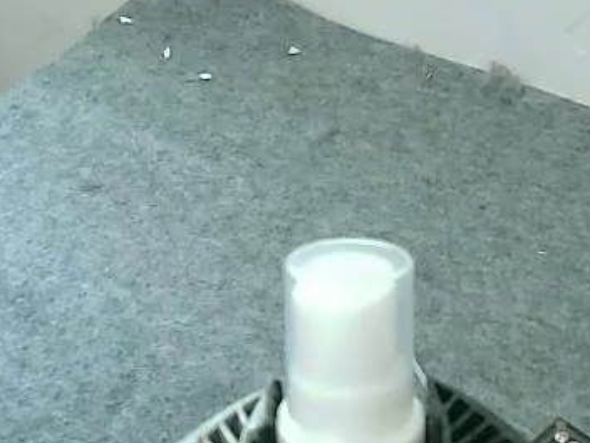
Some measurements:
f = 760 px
Q1. Hey, which is nearer the camera, pixel (426,260) or pixel (406,36)?
A1. pixel (426,260)

Q2. Hey, which is nearer the camera, pixel (512,17) or pixel (52,411)?
A2. pixel (52,411)

Q3. Hey, which is nearer the camera, pixel (587,247) or pixel (366,299)?
A3. pixel (366,299)

Q4. What's the z-distance of pixel (446,170) from the camera (cm)? Leave out the unit.
A4. 46.5

Q5. Report the point-to-point distance between pixel (446,170) and pixel (426,260). [cm] Leave out the unit.
A5. 8.0

